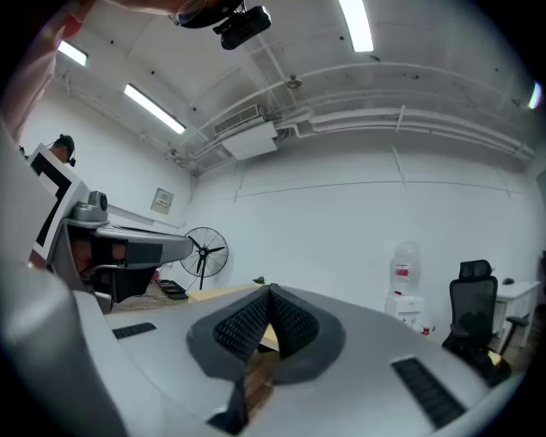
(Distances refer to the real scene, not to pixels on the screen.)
point (x=357, y=247) distance from point (x=295, y=125): 1.7 m
point (x=283, y=103) distance from lens: 1.6 m
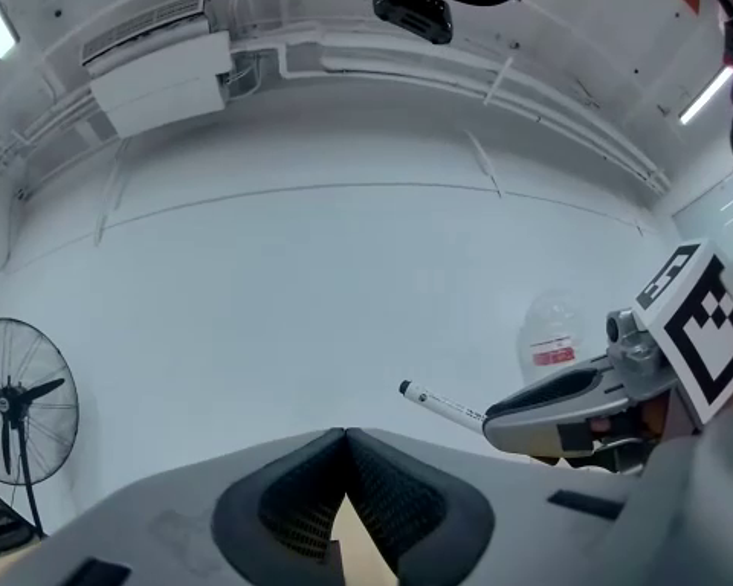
point (x=319, y=252) distance from point (x=353, y=388): 0.6 m
point (x=353, y=388) distance from lens: 0.8 m
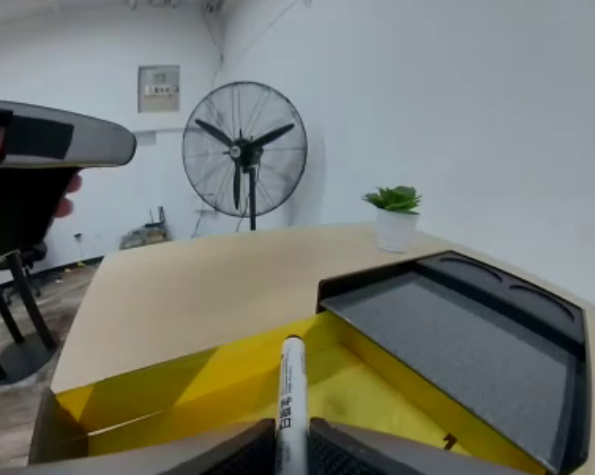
point (x=228, y=168) distance from point (x=436, y=322): 1.4 m
point (x=228, y=168) distance from lens: 1.4 m
